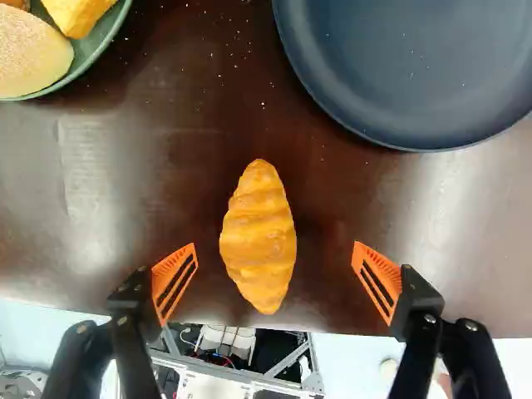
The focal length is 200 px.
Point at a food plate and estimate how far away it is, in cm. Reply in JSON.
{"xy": [94, 51], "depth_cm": 16.3}
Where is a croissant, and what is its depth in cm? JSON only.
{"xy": [258, 237], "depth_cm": 15.4}
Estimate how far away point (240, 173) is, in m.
0.189
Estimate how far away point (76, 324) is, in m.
0.101
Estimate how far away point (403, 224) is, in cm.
19.5
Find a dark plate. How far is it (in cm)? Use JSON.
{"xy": [403, 71], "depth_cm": 16.2}
